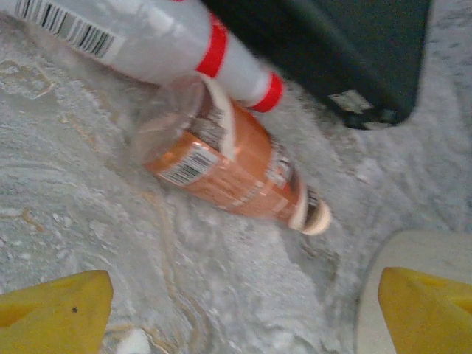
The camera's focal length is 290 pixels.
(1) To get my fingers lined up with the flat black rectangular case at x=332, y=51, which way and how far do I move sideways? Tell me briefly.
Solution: It's 6.1 centimetres right.
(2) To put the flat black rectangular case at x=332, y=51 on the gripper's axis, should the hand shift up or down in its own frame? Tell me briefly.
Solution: Move the gripper up.
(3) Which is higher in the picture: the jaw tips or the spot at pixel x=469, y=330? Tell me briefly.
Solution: The jaw tips are higher in the picture.
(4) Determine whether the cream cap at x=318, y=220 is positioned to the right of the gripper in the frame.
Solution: Yes.
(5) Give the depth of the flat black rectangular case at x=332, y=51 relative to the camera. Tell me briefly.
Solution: 20.0 centimetres or so.
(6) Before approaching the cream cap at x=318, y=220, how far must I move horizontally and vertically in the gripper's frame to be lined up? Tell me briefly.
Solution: It's 5.9 centimetres right and 5.7 centimetres down.
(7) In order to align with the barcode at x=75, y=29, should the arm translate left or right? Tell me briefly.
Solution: That's left.
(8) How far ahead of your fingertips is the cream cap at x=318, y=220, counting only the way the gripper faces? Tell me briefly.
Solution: That'd be 12.3 centimetres.
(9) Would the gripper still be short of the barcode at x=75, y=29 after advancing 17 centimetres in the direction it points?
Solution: No.
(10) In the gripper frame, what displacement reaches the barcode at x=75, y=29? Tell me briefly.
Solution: You'd move 7.3 centimetres left, 7.6 centimetres up and 6.9 centimetres forward.
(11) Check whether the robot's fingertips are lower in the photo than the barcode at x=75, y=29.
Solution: Yes.
